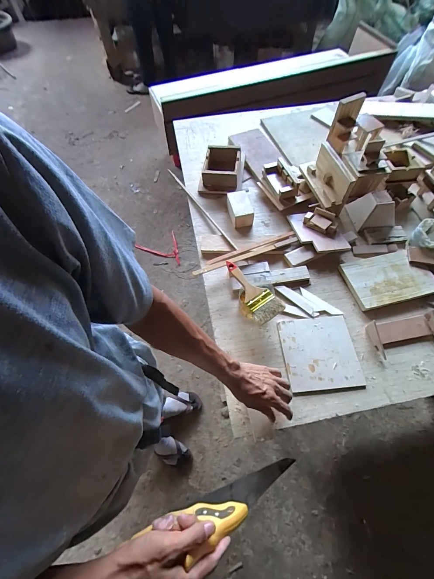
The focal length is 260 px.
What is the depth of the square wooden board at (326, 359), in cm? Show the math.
Opposite edges: (283, 359), (356, 351)
Real size across the line of sight ≈ 17.8 cm
Apparent size = √((356 - 283)² + (359 - 351)²) = 73 px
Distance = focal length × real size / apparent size = 260 × 17.8 / 73 = 63.4 cm
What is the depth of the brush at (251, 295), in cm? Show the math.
Opposite edges: (225, 263), (285, 307)
Real size across the line of sight ≈ 18.5 cm
Apparent size = √((285 - 225)² + (307 - 263)²) = 74 px
Distance = focal length × real size / apparent size = 260 × 18.5 / 74 = 65.0 cm
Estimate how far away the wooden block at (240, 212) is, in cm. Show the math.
Opposite edges: (237, 191), (244, 228)
Real size across the line of sight ≈ 12.0 cm
Apparent size = √((244 - 237)² + (228 - 191)²) = 38 px
Distance = focal length × real size / apparent size = 260 × 12.0 / 38 = 82.1 cm
